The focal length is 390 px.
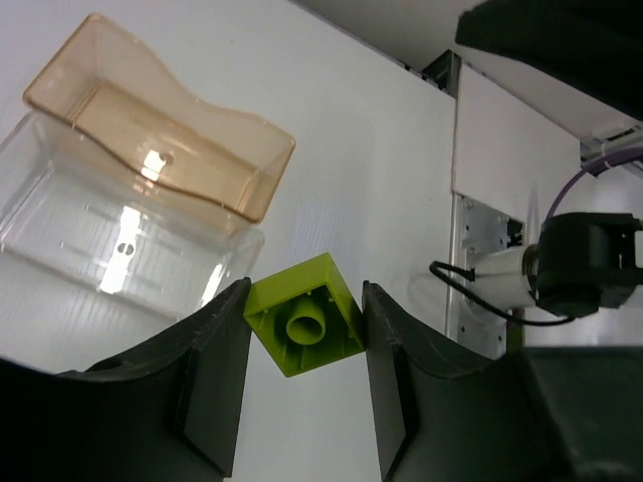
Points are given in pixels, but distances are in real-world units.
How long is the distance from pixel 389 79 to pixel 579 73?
0.36 metres

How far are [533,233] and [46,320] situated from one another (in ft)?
1.82

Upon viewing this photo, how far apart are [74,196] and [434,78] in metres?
0.47

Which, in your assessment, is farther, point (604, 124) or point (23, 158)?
point (604, 124)

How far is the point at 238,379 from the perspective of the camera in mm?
122

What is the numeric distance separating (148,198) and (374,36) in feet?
1.23

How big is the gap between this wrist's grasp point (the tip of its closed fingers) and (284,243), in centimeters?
21.3

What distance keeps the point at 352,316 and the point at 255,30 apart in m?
0.36

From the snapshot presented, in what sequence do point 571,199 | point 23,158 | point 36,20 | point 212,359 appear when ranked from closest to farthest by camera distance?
1. point 212,359
2. point 23,158
3. point 36,20
4. point 571,199

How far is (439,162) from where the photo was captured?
0.48 metres

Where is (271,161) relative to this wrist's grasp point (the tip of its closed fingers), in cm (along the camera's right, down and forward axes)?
(-3.7, -8.3, 16.9)

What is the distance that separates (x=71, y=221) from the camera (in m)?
0.28

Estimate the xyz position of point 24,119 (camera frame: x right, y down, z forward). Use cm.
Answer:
(-21.6, -8.7, 28.0)

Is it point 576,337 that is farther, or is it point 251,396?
point 576,337

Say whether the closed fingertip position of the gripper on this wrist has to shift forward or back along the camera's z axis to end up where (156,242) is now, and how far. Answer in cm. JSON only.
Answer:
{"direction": "forward", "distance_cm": 15.7}

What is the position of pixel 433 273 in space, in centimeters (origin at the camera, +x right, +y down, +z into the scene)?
(11.9, 3.5, 43.3)

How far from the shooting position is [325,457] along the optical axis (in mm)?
336

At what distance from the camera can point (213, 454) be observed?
0.10m

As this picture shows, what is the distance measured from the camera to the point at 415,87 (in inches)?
19.33

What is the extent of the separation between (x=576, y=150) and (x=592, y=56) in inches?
23.75

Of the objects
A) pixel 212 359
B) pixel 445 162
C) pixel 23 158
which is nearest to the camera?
pixel 212 359

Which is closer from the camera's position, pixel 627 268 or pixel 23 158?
pixel 23 158

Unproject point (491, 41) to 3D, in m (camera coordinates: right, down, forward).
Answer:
(0.062, -0.074, 0.144)

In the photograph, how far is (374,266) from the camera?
15.83 inches

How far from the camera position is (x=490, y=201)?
0.51 metres

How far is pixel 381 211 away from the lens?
0.42 m

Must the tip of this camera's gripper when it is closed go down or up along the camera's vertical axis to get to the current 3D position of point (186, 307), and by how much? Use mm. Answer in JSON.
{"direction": "down", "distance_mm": 33}
